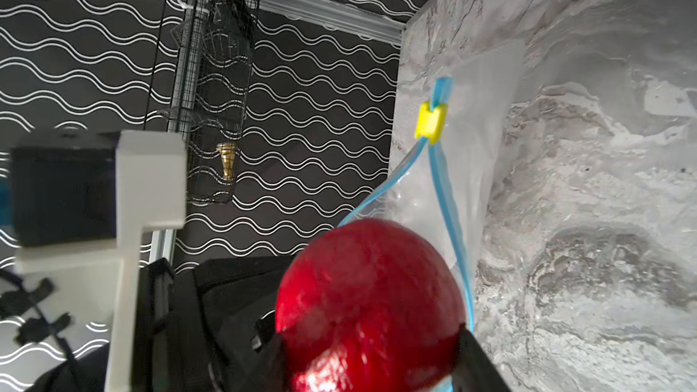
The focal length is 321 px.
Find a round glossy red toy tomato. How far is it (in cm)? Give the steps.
Location: (365, 280)
Opposite edges: (286, 350), (460, 294)
Size in the image = √((460 - 286)² + (350 - 294)²) = 183 px
Physical size ≈ 4.8 cm
Distance = focal length × physical size / size in the image = 321 × 4.8 / 183 = 8.4 cm
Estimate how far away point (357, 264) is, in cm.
8.5
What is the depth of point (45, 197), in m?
0.096
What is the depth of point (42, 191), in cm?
9.5
